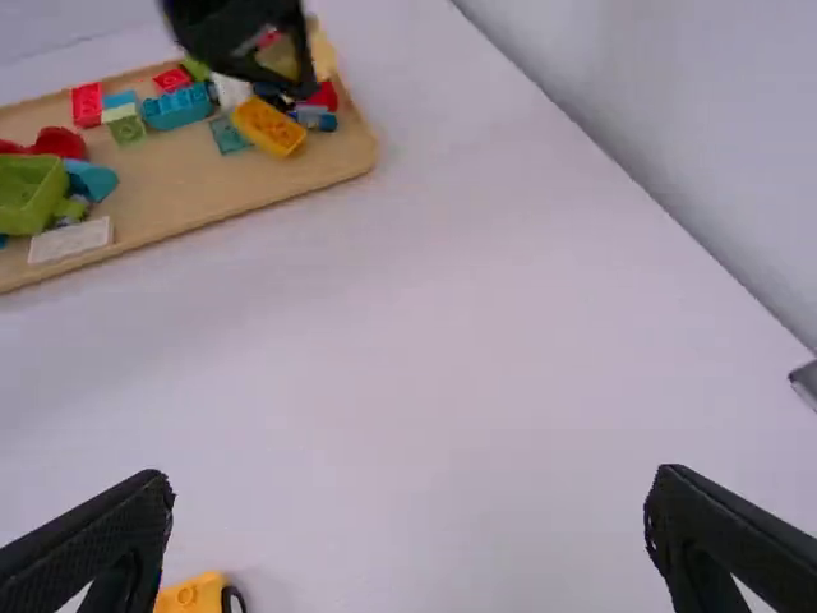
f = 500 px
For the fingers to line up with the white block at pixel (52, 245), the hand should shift 29.9 centimetres to the left.
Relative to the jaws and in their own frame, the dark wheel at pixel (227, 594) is 9.7 centimetres to the left, 17.5 centimetres down and 10.0 centimetres forward.
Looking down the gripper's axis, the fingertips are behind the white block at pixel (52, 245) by 32.3 centimetres.
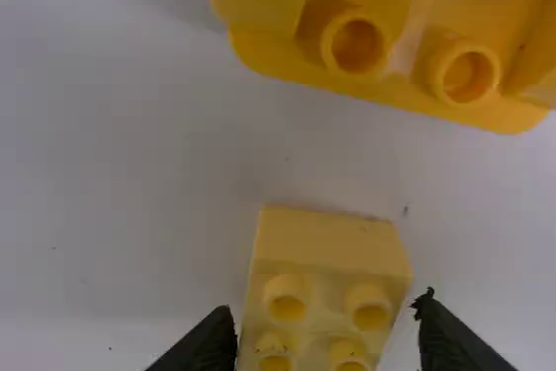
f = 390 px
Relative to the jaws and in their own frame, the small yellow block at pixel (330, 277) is 0.1 centimetres to the right, 2.1 centimetres up and 0.9 centimetres back.
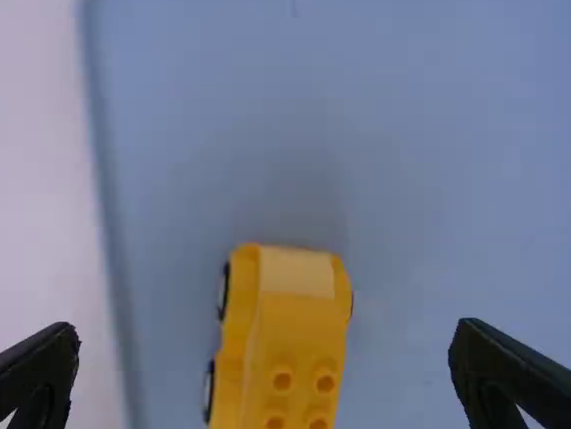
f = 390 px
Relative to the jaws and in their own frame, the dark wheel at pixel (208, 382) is 2.9 centimetres to the left, 9.4 centimetres down and 6.5 centimetres forward.
